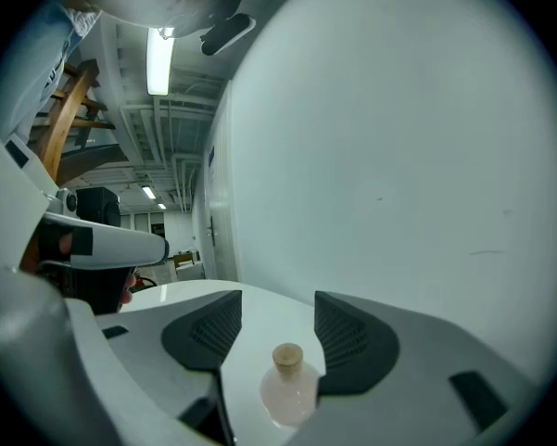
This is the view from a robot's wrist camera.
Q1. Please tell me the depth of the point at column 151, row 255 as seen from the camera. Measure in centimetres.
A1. About 9.2 centimeters.

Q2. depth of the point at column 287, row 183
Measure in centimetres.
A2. I'd estimate 35.8 centimeters.

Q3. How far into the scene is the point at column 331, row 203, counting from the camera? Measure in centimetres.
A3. Around 26.3 centimeters.

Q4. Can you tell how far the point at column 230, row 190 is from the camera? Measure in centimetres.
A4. Estimated at 71.8 centimeters.

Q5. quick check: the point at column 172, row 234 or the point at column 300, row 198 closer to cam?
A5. Should be the point at column 300, row 198.

